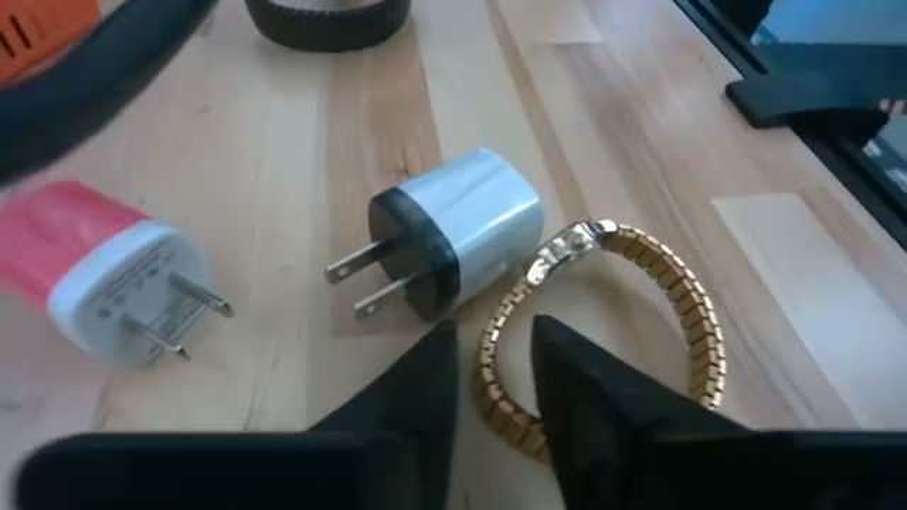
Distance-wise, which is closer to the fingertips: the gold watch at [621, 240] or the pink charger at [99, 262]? gold watch
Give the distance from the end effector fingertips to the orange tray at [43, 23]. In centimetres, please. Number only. 20.1
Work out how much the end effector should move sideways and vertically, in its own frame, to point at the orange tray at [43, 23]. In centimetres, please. left 16.2, up 8.0
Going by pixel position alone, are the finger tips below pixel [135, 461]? no
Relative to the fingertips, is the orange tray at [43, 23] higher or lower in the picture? higher
